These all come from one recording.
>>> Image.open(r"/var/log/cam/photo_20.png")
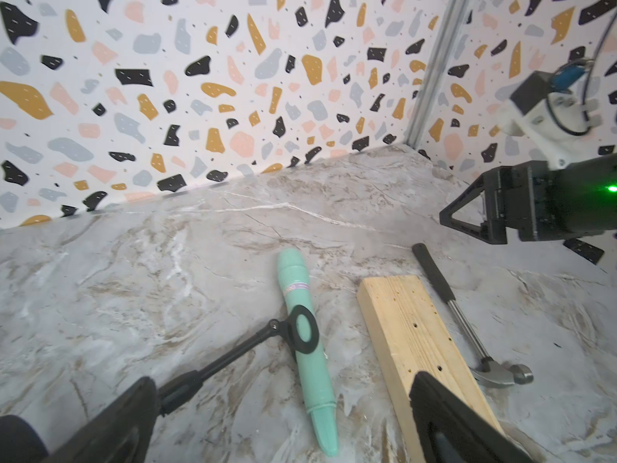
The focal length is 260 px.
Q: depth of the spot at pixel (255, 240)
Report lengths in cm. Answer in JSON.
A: {"value_cm": 44.6}
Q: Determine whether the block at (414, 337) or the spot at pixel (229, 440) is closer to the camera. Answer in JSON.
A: {"value": "spot at pixel (229, 440)"}
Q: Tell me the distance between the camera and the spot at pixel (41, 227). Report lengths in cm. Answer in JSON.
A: {"value_cm": 42.2}
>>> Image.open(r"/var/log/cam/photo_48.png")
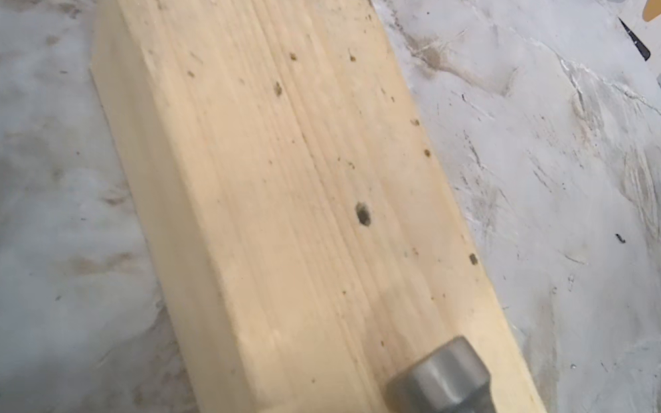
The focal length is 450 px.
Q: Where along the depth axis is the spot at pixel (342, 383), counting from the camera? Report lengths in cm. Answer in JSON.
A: {"value_cm": 9.2}
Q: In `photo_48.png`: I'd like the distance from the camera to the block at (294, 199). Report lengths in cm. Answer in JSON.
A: {"value_cm": 10.6}
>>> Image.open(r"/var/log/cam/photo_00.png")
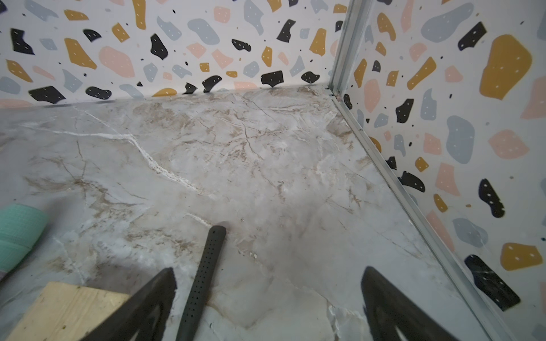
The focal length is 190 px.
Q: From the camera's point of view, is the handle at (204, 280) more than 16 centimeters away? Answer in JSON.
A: {"value": true}
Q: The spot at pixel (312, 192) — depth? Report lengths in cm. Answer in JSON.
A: {"value_cm": 28.3}
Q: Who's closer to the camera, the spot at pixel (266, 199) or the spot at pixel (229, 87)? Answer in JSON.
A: {"value": "spot at pixel (266, 199)"}
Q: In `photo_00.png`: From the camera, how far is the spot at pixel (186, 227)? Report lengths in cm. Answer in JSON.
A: {"value_cm": 24.6}
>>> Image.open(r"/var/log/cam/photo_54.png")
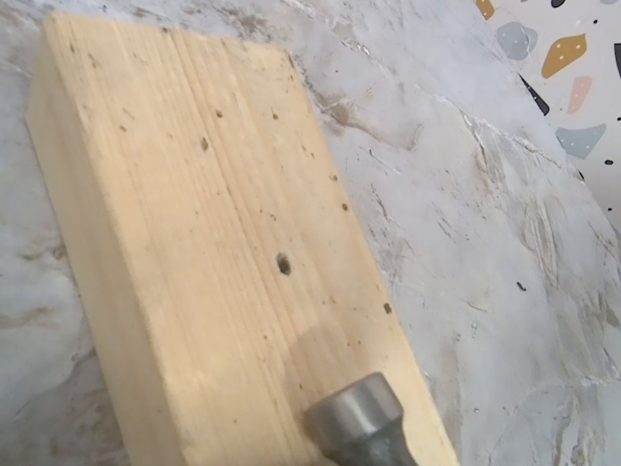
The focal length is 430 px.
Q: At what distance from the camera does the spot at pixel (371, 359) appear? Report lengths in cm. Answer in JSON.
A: {"value_cm": 11.9}
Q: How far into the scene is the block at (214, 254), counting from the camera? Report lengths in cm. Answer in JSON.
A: {"value_cm": 10.2}
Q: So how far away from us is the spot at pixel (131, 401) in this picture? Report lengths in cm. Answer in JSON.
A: {"value_cm": 9.4}
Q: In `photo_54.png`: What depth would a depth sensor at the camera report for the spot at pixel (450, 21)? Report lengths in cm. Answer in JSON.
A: {"value_cm": 37.3}
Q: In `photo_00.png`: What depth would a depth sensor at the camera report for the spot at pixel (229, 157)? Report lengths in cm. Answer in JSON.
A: {"value_cm": 32.0}
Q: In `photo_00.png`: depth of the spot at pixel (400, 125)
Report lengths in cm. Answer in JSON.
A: {"value_cm": 34.5}
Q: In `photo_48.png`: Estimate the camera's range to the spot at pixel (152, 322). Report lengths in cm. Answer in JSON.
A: {"value_cm": 11.5}
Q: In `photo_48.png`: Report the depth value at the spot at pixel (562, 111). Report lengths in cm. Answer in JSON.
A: {"value_cm": 27.4}
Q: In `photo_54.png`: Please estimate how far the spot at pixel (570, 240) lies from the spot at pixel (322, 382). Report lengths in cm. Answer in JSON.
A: {"value_cm": 31.0}
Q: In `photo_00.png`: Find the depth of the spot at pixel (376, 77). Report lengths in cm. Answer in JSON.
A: {"value_cm": 38.7}
